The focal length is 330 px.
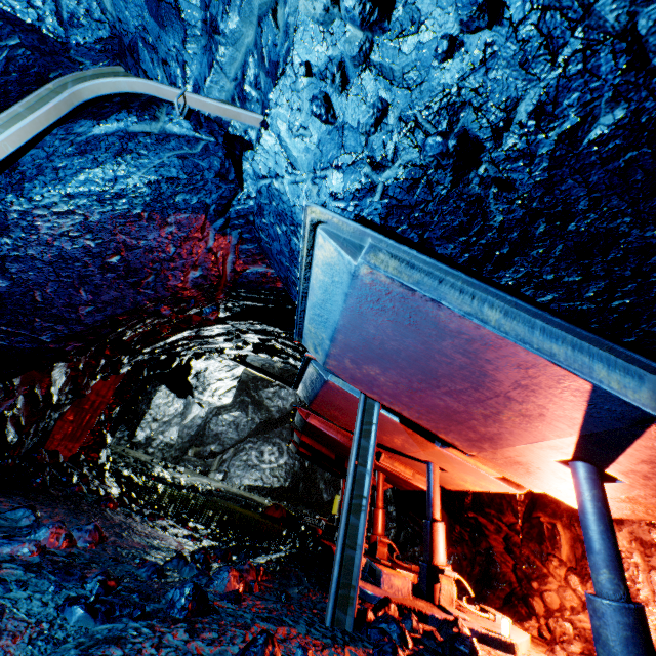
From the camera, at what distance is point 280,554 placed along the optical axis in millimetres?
4277

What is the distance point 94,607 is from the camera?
184 cm

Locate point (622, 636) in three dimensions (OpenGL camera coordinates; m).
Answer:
(1.52, -1.59, -1.69)

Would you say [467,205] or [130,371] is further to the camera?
[130,371]

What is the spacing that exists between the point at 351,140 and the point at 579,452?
2233 mm

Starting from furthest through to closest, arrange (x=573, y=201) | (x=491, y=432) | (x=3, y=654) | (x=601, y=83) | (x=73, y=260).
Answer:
(x=73, y=260), (x=491, y=432), (x=3, y=654), (x=573, y=201), (x=601, y=83)

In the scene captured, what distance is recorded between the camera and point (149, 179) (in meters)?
2.92

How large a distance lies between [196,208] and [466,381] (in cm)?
291

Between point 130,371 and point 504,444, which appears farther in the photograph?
point 130,371

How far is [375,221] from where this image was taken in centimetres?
174

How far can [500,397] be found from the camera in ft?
6.39

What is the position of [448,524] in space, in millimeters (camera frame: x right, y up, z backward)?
(2801, -4565, -7629)

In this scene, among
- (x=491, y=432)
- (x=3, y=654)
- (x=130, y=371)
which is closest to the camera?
(x=3, y=654)

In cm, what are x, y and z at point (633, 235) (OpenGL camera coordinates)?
(114, 34, -122)

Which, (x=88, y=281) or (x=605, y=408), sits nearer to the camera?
(x=605, y=408)

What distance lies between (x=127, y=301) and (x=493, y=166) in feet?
12.2

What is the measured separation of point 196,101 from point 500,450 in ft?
12.8

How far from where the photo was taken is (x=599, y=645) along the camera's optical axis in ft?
5.76

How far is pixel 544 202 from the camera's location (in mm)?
1283

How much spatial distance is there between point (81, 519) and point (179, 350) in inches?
147

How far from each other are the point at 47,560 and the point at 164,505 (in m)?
4.76

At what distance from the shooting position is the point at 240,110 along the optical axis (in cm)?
289

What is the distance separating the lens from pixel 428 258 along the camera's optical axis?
161 centimetres
